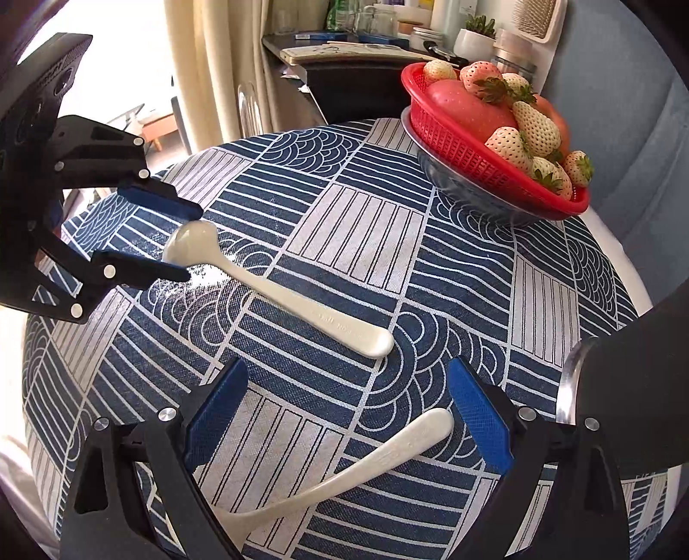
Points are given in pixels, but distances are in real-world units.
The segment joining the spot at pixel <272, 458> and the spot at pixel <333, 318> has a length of 0.075 meters.
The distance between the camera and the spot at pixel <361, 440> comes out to 0.105 meters.
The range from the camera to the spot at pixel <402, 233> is 0.167 meters.
